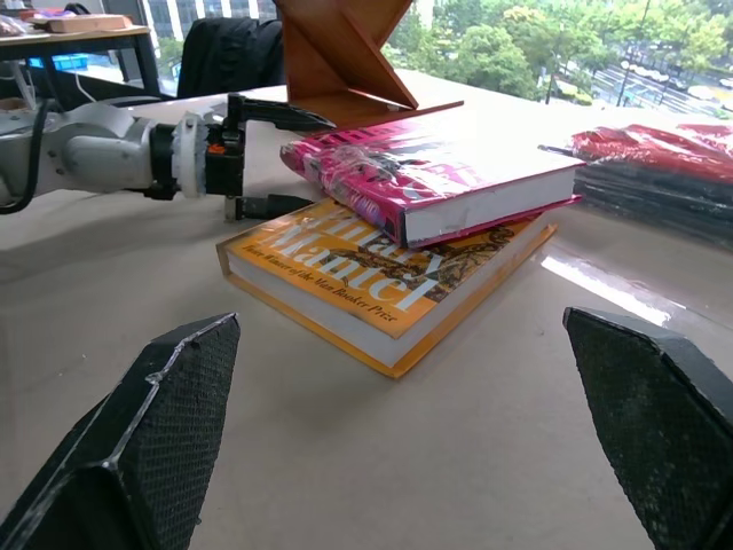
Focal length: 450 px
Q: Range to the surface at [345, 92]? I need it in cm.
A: 68 cm
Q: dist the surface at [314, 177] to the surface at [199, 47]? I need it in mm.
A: 851 mm
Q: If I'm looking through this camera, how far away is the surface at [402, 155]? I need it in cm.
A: 36 cm
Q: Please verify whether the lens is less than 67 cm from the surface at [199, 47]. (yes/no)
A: no
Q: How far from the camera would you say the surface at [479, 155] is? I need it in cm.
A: 35 cm
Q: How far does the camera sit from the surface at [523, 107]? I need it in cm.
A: 65 cm
